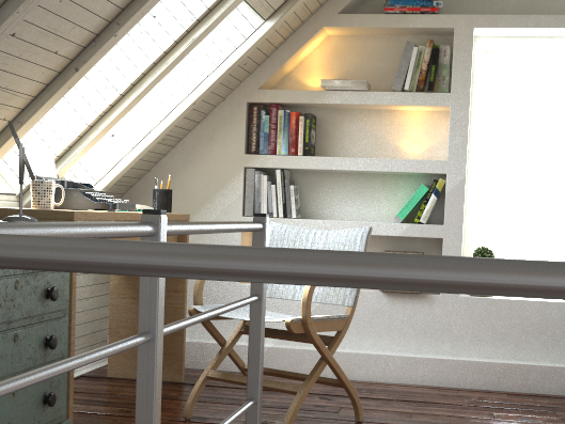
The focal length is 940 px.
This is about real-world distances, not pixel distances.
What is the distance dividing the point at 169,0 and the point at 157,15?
7 centimetres

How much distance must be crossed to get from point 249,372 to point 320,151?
288cm

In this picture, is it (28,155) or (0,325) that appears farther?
(28,155)

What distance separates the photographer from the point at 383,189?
4947mm

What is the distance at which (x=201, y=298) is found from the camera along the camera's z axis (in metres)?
3.72

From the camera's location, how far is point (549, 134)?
4938 mm

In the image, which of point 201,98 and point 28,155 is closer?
point 28,155

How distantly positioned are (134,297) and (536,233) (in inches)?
83.6

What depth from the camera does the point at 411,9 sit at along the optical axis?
4.72 m

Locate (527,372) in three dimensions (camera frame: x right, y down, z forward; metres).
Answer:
(1.19, 0.78, 4.52)

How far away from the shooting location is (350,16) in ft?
15.7

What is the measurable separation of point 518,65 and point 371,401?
1.99m

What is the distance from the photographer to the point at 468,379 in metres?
4.57

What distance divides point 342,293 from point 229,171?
4.50 feet

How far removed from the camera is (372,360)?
4.67m

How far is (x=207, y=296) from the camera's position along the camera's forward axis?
194 inches

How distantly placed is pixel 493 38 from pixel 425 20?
15.7 inches

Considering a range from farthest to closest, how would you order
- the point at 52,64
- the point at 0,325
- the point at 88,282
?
1. the point at 88,282
2. the point at 52,64
3. the point at 0,325

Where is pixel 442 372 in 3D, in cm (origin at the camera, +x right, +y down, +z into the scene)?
(79, 80, 460)

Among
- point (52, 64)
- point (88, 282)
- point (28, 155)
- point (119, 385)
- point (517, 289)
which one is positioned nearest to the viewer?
point (517, 289)

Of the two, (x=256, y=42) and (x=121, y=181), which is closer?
(x=256, y=42)

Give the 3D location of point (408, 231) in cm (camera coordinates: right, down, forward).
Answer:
(63, 10, 472)

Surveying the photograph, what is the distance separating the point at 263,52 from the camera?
476cm
